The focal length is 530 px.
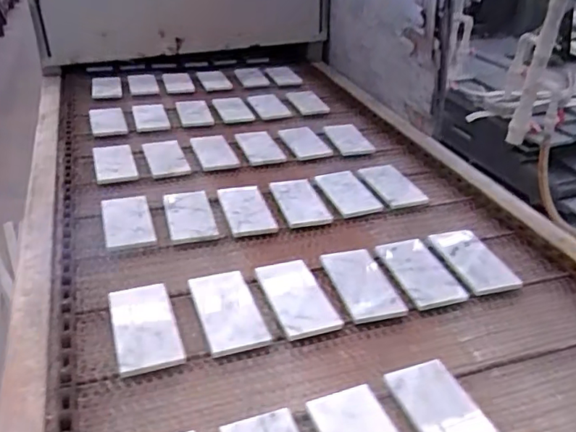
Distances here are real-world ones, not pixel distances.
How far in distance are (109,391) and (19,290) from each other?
0.844 ft

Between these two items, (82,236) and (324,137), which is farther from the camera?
(324,137)

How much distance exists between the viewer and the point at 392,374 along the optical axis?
67.1cm

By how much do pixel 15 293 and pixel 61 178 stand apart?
1.276ft

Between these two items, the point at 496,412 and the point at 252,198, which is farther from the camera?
the point at 252,198

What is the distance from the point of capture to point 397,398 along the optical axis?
2.106ft

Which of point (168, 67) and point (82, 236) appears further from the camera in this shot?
point (168, 67)

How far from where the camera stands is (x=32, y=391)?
0.64 metres

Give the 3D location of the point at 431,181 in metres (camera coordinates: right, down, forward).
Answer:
(0.330, -0.079, 1.223)

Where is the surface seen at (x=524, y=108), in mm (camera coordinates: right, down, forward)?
(1165, -529, 2617)

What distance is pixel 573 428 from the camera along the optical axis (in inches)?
25.07

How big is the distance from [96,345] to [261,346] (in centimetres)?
22.7

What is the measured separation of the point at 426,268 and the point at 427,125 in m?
0.71

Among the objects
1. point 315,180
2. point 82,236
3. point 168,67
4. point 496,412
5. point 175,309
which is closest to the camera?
point 496,412

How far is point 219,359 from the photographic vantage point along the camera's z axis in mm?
699

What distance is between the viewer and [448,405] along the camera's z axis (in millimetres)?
629

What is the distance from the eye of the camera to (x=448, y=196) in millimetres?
1156

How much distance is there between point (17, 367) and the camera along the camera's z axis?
673 millimetres

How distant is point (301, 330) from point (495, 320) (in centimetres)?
29.9

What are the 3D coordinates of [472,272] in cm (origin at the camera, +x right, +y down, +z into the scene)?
(31.1, 9.6, 89.7)

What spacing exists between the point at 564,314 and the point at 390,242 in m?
0.30

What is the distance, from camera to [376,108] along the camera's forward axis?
5.502ft

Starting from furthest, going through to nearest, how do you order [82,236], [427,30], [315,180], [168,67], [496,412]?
[168,67]
[427,30]
[315,180]
[82,236]
[496,412]
